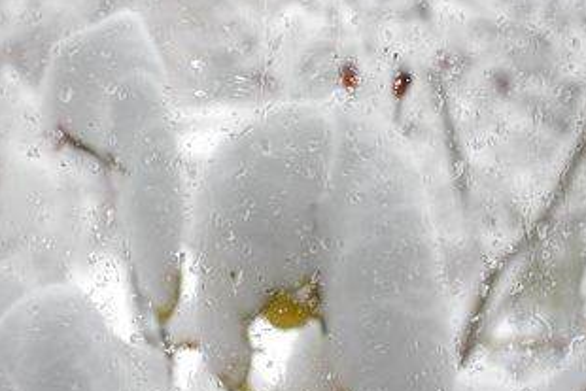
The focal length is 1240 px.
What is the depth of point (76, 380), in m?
0.582
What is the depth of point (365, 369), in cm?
58.7
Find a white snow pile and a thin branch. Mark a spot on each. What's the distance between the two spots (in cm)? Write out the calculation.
White snow pile: at (331, 244), depth ≈ 59.3 cm
Thin branch: at (91, 152), depth ≈ 62.8 cm
Gap in the image plane ≈ 12.9 cm
Depth gap = 62.8 − 59.3 = 3.5 cm
Straight-line distance = √(gap in the image plane² + depth gap²) = √(12.9² + 3.5²) = 13.4 cm
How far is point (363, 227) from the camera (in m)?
0.591
